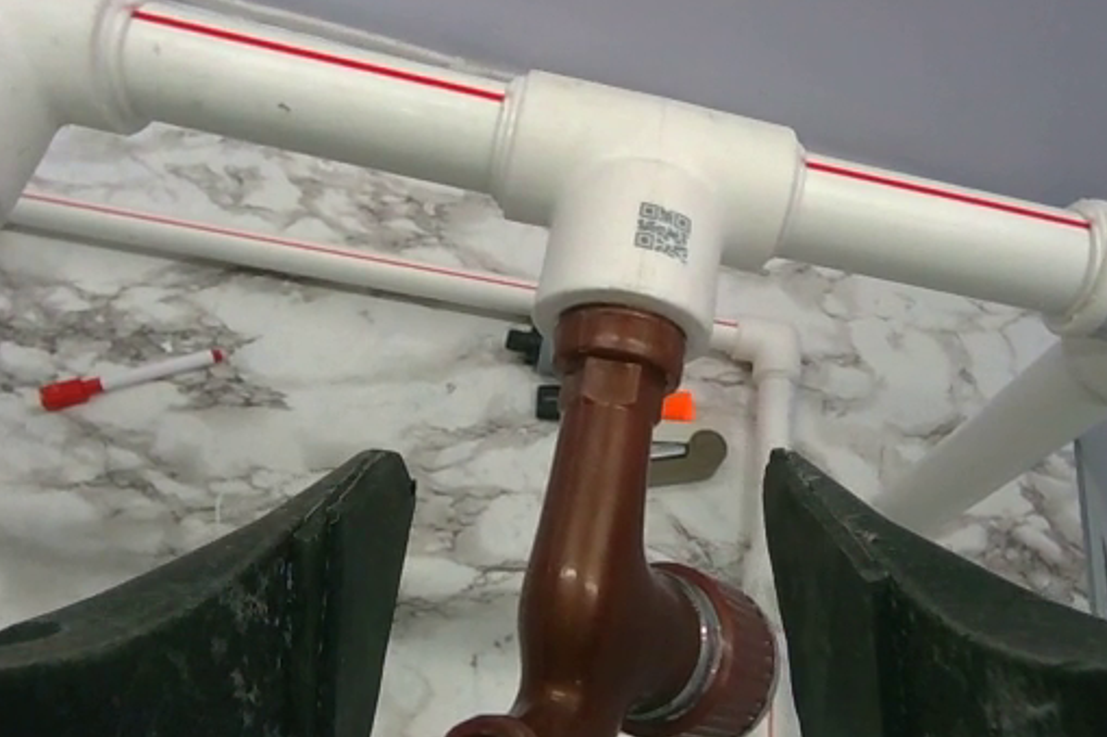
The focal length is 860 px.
To pick up the white pipe at 201,70, how wide is it across?

About 23 mm.

Which is more close to camera, the red-tipped white marker at 59,396 or the dark brown faucet at 644,648?

The dark brown faucet.

Distance of the white pipe at 201,70 from the lens?

About 173 mm.

Let me know the length of the white pipe at 201,70.

About 77 mm.

